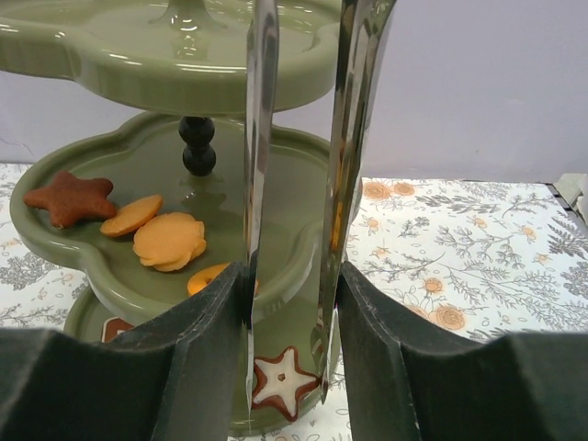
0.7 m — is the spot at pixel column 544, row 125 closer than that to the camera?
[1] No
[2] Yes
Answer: 2
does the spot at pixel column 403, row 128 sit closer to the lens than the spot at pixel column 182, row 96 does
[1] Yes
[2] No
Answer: 2
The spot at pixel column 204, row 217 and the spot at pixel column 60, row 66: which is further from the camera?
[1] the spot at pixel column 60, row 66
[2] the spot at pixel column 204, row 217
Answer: 2
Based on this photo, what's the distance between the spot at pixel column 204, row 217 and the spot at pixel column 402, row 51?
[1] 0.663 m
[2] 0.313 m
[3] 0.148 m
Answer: 2
